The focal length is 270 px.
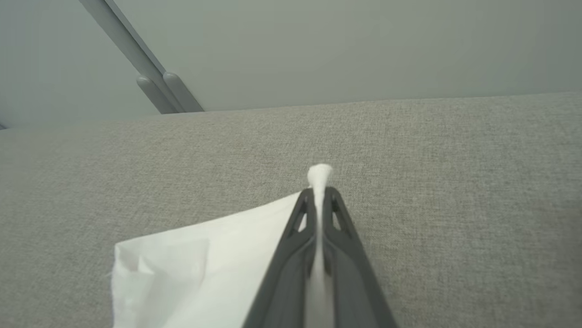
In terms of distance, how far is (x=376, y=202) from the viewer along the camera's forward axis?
13.7 centimetres

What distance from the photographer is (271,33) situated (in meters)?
0.444

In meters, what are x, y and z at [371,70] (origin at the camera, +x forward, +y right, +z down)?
(0.434, 0.129, -0.149)

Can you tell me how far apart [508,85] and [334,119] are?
34.5 centimetres

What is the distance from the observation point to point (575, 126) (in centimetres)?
13.4

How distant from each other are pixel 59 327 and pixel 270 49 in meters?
0.437

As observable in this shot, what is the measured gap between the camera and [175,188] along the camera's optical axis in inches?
7.29

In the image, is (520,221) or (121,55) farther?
(121,55)

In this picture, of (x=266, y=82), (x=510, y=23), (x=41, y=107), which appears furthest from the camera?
(x=41, y=107)

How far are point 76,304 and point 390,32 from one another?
17.05 inches

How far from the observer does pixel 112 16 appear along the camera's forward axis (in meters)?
0.513

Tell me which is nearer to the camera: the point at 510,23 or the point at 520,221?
the point at 520,221

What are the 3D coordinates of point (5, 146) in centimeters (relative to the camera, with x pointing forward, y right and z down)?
(31.5, -32.2, -2.0)

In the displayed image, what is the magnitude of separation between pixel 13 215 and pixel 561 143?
373 millimetres

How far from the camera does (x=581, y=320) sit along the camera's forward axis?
8.3 centimetres

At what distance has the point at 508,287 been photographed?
97 millimetres

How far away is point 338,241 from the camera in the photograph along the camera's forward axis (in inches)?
3.00

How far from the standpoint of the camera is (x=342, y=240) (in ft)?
0.251

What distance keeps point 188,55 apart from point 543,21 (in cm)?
54.9

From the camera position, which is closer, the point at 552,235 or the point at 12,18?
the point at 552,235

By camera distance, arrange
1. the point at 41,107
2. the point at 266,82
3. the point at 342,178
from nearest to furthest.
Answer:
the point at 342,178 → the point at 266,82 → the point at 41,107

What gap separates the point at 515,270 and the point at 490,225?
0.021m

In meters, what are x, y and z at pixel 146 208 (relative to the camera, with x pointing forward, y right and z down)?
(0.180, -0.092, 0.029)
